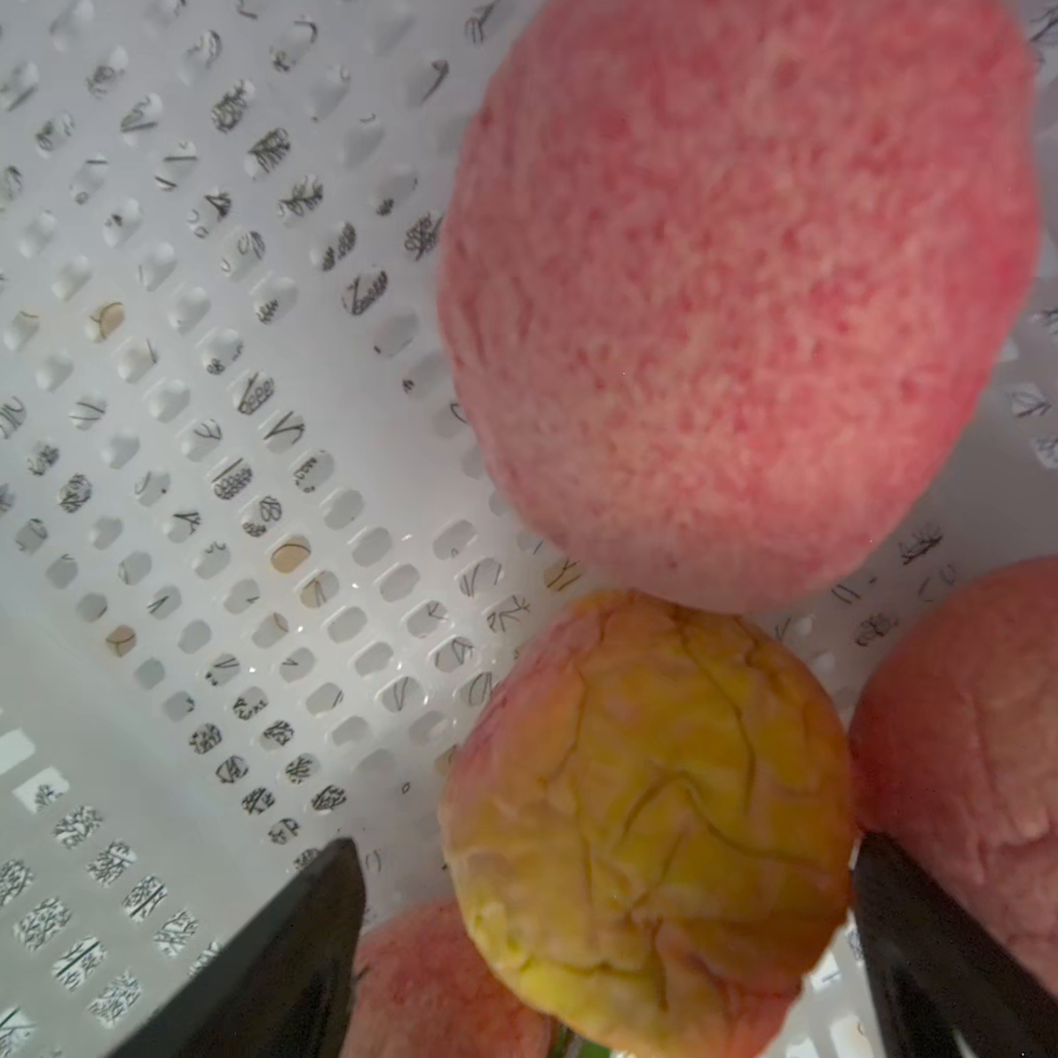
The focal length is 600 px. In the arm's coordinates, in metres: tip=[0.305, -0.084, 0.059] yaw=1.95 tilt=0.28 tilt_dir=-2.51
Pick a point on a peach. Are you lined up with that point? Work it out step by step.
Peach: pixel (655, 802)
Where the gripper would land: (604, 870)
Gap right in the image ≈ 0.008 m
Gap up in the image ≈ 0.017 m
Image right, in the arm's axes = (cos(yaw), sin(yaw)) = (cos(1.95), sin(1.95)) = (-0.370, 0.929)
Image up, in the arm's axes = (-sin(yaw), cos(yaw)) = (-0.929, -0.370)
Move = gap right × image right + gap up × image up = 0.008 × (-0.370, 0.929) + 0.017 × (-0.929, -0.370) = (-0.019, 0.001) m
Goal = tip + move = (0.305, -0.084) + (-0.019, 0.001) = (0.286, -0.083) m
Length of the move = √((-0.019)² + 0.001²) = 0.019 m
Lined up (within 0.02 m)? 0.019 < 0.02, so yes
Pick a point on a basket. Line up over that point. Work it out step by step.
Basket: pixel (18, 455)
Where the gripper would land: (604, 870)
Gap right in the image ≈ -0.135 m
Gap up in the image ≈ 0.057 m
Image right, in the arm's axes = (cos(yaw), sin(yaw)) = (cos(1.95), sin(1.95)) = (-0.370, 0.929)
Image up, in the arm's axes = (-sin(yaw), cos(yaw)) = (-0.929, -0.370)
Move = gap right × image right + gap up × image up = -0.135 × (-0.370, 0.929) + 0.057 × (-0.929, -0.370) = (-0.003, -0.147) m
Goal = tip + move = (0.305, -0.084) + (-0.003, -0.147) = (0.302, -0.231) m
Length of the move = √((-0.003)² + (-0.147)²) = 0.147 m
Lined up before the move (within 0.02 m)? 0.147 ≥ 0.02, so no
